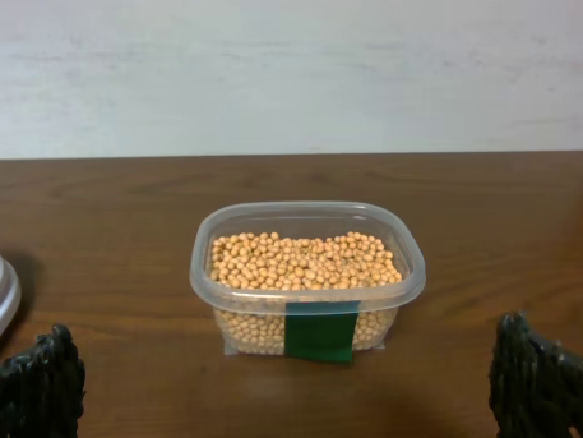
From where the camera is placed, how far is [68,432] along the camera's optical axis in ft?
0.292

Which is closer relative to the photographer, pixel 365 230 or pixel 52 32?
pixel 365 230

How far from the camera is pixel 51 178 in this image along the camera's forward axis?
1.770 ft

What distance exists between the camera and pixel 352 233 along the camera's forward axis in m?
0.344

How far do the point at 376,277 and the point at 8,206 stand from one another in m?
0.439

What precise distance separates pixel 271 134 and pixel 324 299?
1.314 ft

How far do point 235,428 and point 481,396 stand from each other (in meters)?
0.164

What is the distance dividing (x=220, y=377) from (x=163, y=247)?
17.1cm

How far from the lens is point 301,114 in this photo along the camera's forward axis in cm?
59.5

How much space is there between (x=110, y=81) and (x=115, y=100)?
2.6cm

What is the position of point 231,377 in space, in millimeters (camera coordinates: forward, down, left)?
(285, 110, 42)

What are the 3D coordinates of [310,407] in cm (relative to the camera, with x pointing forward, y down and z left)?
(26.8, 12.2, -1.2)

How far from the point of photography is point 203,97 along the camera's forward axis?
1.870 ft

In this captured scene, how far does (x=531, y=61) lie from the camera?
23.22 inches

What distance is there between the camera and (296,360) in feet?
0.981

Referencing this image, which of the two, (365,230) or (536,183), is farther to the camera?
(536,183)

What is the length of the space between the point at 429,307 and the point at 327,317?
13.2 cm

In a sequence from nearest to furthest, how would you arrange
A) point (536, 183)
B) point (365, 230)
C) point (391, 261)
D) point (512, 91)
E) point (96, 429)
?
point (96, 429) < point (391, 261) < point (365, 230) < point (536, 183) < point (512, 91)

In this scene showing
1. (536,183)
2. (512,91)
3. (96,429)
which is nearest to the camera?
(96,429)

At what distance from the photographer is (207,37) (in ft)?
1.746

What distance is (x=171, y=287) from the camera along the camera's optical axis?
362 millimetres

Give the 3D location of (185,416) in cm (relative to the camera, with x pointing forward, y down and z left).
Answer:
(25.9, 12.6, 6.7)

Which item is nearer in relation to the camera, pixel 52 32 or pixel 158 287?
pixel 158 287
